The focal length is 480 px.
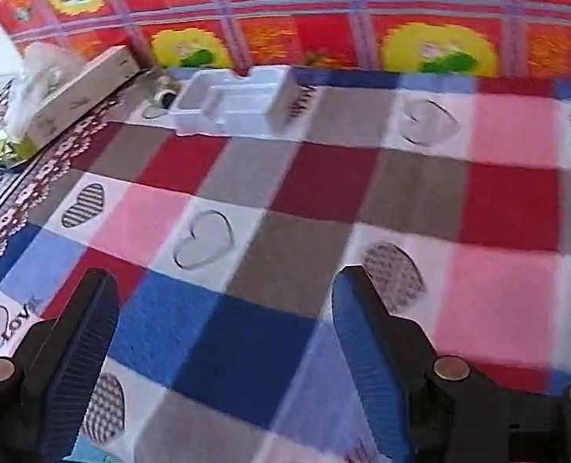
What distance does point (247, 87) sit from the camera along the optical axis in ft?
1.554

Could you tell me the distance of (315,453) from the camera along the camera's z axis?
0.820 ft

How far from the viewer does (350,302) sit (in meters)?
0.112

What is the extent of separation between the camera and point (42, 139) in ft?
1.686

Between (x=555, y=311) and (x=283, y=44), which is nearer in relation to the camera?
(x=555, y=311)

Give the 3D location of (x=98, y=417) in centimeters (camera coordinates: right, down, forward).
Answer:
(-12.1, 13.1, 29.0)

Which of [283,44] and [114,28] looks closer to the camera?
[283,44]

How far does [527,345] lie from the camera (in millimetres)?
253

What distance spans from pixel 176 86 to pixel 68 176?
16.0 cm

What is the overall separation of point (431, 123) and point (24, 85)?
46.5cm

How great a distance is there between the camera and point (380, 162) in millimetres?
375

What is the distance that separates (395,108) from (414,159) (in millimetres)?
67

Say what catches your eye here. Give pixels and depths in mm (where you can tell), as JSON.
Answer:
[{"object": "tissue box", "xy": [80, 91], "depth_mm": 528}, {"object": "checked heart-pattern cloth", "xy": [461, 223], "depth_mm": 319}, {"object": "yellow-green wrapper", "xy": [10, 146], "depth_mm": 499}, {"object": "white foam tray", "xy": [239, 103]}]

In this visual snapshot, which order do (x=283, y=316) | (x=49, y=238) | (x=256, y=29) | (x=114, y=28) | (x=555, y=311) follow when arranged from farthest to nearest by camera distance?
(x=114, y=28)
(x=256, y=29)
(x=49, y=238)
(x=283, y=316)
(x=555, y=311)

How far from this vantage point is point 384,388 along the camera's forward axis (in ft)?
0.282

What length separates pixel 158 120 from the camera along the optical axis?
0.496 meters

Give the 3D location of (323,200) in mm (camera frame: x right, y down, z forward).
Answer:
(29, -23, 366)

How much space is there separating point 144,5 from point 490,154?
1.360ft
